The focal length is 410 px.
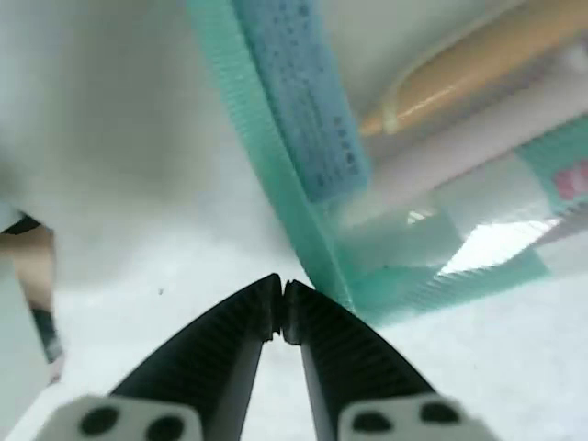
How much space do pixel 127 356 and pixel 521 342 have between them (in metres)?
0.180

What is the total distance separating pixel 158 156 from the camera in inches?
5.53

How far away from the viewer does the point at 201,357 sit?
92 mm

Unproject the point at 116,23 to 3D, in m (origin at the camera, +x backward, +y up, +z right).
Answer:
(-0.121, 0.057, -0.054)

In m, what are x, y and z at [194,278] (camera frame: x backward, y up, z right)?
(-0.166, -0.023, -0.044)

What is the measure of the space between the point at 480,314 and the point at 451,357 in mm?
28

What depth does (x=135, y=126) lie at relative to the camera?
0.136 meters

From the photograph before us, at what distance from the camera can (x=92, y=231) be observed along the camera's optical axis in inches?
6.14

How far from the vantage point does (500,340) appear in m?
0.191

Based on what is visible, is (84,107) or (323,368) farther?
(84,107)

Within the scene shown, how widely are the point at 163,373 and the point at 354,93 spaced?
0.091 metres

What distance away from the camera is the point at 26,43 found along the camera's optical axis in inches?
4.86

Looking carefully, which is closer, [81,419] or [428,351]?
[81,419]

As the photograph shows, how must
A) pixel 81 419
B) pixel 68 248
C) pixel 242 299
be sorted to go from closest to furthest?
1. pixel 81 419
2. pixel 242 299
3. pixel 68 248

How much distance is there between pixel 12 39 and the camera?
0.403ft

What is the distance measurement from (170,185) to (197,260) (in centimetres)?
3.3

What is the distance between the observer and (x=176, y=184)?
14.6cm

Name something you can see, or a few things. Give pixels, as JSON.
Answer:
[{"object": "tan pen", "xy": [477, 63]}]
